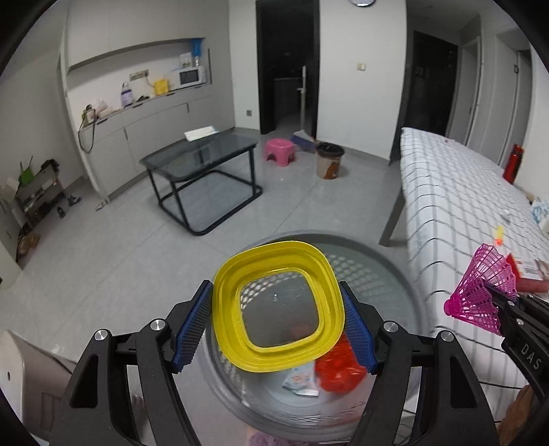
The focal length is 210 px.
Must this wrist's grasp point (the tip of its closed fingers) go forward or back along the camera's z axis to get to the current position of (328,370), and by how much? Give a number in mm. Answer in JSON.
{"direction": "forward", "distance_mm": 120}

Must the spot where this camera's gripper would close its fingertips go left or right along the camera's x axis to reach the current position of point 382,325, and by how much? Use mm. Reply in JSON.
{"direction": "right", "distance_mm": 43}

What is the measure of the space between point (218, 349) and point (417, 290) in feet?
0.804

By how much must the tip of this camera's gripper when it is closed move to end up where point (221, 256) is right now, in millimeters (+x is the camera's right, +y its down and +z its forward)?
(-313, 120, 1060)

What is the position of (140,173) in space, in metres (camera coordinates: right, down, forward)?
(-1.444, -0.605, 1.870)

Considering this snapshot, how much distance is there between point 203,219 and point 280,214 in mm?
542

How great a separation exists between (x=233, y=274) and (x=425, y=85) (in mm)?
3820

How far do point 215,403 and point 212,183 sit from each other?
1645mm

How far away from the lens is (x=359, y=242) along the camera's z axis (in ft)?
0.905

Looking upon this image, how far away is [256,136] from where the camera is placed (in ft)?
8.705

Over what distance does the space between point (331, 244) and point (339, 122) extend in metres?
2.295

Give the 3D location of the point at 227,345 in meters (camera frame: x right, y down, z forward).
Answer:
(-0.025, 0.061, 0.097)

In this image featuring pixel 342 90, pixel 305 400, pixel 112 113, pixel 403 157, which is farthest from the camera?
pixel 342 90

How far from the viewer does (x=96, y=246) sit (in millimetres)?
1234

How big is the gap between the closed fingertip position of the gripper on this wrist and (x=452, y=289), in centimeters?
22.2

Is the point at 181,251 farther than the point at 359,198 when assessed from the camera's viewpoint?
No

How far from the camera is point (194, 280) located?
1066 mm

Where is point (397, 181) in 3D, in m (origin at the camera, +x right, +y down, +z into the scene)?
(1.222, -0.482, 1.822)

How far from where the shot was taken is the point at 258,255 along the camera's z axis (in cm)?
12.6

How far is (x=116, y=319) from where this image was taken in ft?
2.751

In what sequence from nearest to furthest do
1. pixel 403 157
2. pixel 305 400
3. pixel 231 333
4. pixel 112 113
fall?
pixel 231 333 < pixel 305 400 < pixel 403 157 < pixel 112 113

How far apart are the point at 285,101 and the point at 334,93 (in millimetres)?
1116

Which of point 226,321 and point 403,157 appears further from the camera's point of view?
point 403,157

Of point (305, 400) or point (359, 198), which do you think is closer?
point (305, 400)

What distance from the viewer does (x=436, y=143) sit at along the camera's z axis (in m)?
0.614

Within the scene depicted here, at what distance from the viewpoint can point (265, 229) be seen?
4.440ft

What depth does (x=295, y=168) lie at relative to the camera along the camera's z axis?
1.952m
